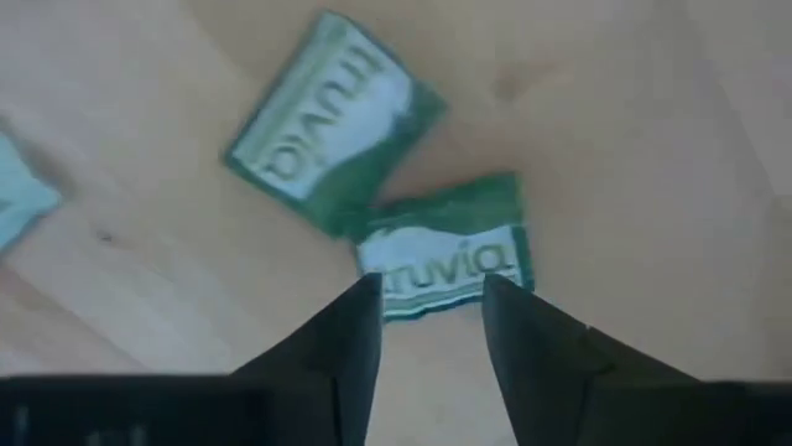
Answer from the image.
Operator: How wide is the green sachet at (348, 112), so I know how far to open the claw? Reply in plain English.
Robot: About 3.7 cm.
